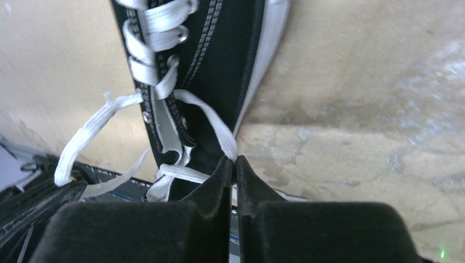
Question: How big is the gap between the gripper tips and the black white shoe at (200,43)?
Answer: Approximately 0.071 m.

